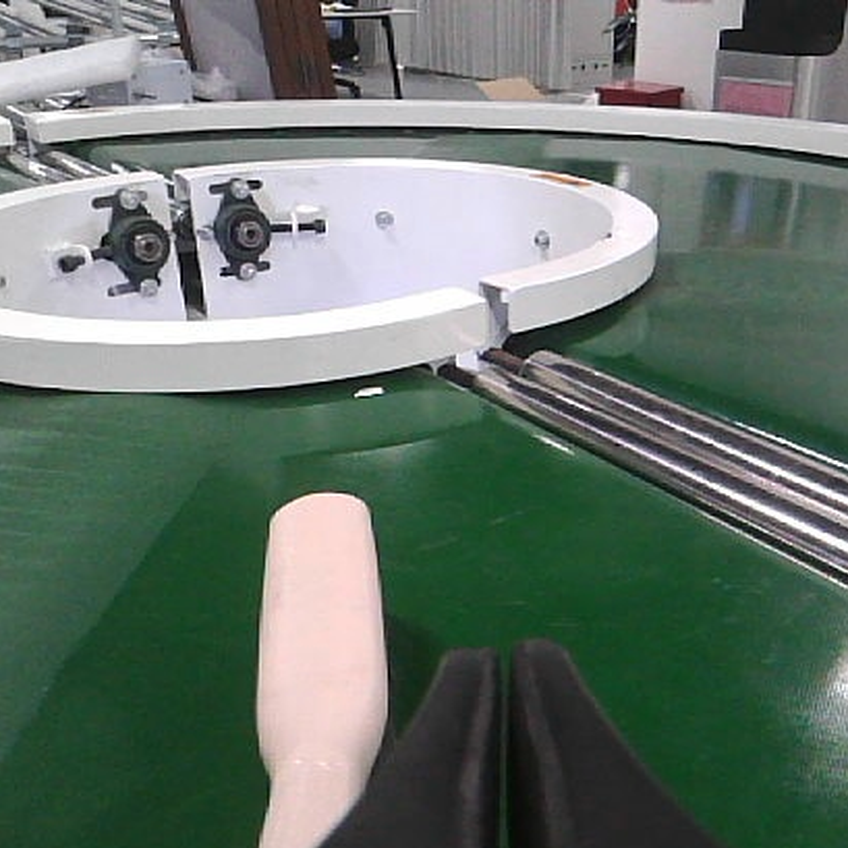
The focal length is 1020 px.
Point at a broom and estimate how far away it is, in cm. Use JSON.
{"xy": [320, 664], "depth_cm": 33.1}
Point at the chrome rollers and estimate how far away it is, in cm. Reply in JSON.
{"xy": [828, 521], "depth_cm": 50.4}
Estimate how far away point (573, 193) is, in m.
1.010
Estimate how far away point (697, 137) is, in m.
1.537
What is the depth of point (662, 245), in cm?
100.8
